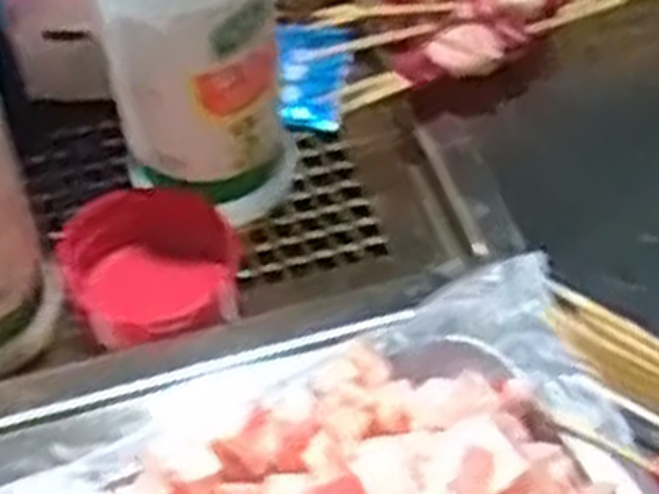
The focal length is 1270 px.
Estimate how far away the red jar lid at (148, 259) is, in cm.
49.8
